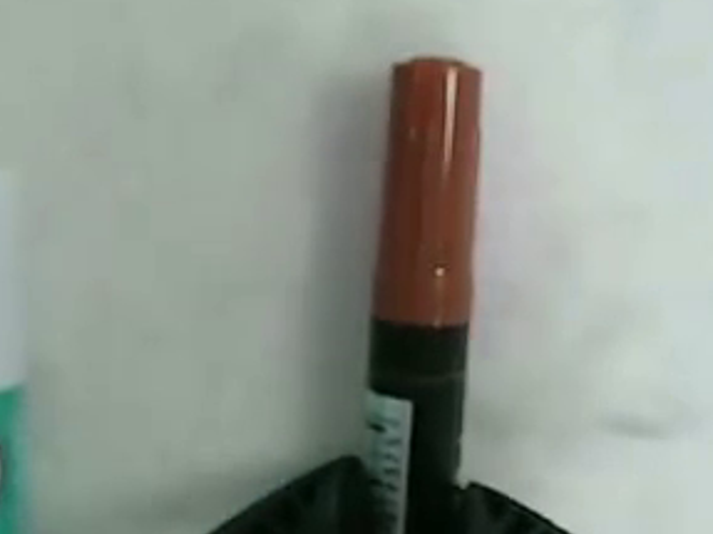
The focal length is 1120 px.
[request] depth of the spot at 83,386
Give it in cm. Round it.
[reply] approximately 14 centimetres
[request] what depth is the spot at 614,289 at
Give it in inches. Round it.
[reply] approximately 6 inches
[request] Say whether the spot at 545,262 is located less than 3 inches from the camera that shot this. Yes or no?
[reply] no
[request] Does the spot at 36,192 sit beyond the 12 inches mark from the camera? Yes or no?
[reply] no
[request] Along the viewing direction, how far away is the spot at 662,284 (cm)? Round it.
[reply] approximately 14 centimetres
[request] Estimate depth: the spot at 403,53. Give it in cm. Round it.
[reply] approximately 14 centimetres
